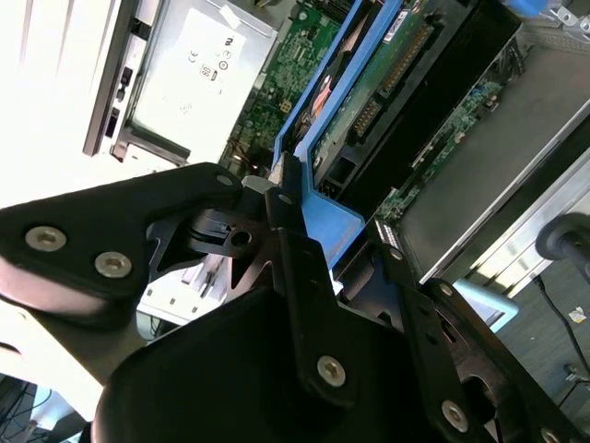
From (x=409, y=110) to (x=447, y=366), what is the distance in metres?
0.08

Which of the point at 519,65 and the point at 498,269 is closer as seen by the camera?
the point at 519,65

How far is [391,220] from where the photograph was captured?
50.7cm

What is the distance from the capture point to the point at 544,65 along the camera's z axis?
14.66 inches

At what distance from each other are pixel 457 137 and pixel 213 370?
1.484ft

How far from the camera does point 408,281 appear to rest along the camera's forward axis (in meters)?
0.12

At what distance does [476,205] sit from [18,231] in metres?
0.36

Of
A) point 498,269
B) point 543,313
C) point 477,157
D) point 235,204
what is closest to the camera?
point 235,204

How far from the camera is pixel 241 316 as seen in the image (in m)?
0.08

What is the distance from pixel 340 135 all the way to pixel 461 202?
289mm

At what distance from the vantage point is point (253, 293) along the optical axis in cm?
8.5

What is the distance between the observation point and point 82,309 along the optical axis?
2.57 inches

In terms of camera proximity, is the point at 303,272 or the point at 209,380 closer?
the point at 209,380

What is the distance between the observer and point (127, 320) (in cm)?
7.1

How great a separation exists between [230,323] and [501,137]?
1.321ft

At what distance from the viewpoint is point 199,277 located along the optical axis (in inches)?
22.31

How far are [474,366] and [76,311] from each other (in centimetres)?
10.0

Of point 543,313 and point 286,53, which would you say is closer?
point 286,53

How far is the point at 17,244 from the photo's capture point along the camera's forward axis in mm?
63

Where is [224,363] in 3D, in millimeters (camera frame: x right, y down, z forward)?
(-13, 26, 66)

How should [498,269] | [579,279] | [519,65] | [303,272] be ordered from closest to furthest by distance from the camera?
[303,272], [519,65], [498,269], [579,279]

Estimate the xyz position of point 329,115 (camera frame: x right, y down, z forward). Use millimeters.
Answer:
(16, -45, 160)

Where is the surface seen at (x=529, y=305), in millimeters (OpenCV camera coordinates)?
(1124, 417, 1724)
